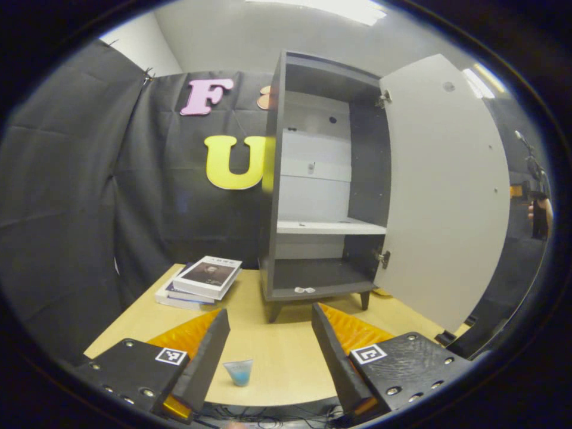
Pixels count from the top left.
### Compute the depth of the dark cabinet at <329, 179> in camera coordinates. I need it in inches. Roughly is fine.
31 inches

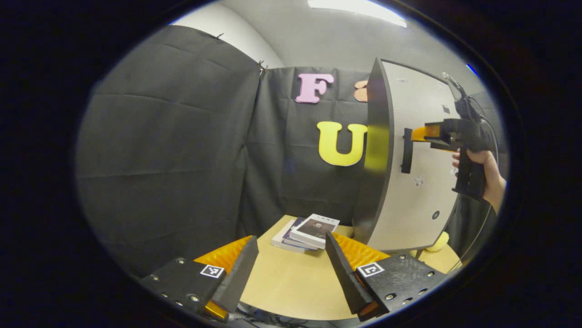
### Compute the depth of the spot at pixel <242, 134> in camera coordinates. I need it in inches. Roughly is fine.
42 inches

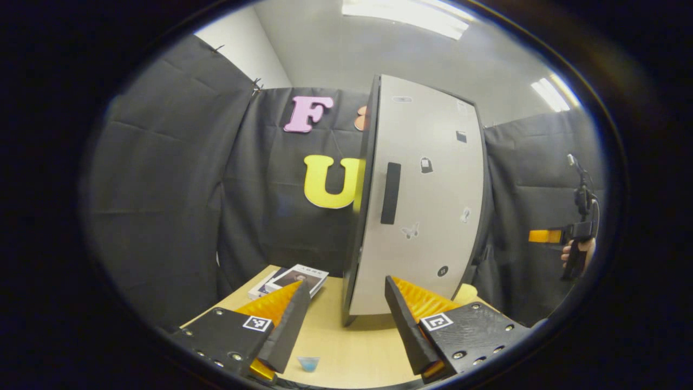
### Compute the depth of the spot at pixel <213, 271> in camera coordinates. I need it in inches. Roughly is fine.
32 inches

